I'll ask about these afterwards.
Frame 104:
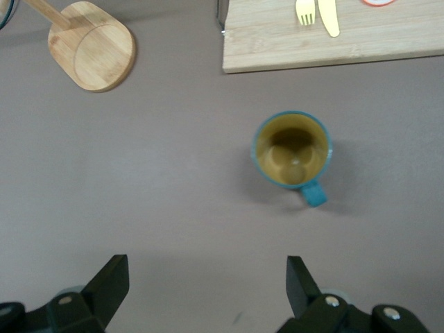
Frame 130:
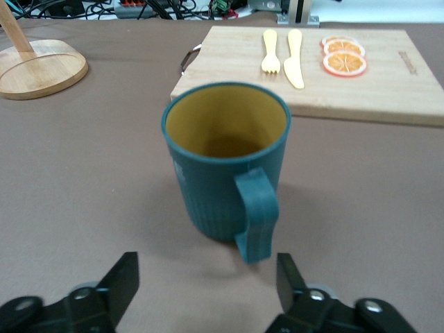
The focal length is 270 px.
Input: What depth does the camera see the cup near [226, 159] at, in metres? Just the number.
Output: 0.146
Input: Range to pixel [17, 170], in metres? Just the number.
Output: 0.287
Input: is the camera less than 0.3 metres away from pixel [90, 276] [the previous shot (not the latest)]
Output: no
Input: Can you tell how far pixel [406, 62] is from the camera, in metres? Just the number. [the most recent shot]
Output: 0.369
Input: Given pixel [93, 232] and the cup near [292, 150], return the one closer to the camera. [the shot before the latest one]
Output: cup near [292, 150]
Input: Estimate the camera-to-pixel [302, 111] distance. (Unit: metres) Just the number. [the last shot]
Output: 0.321
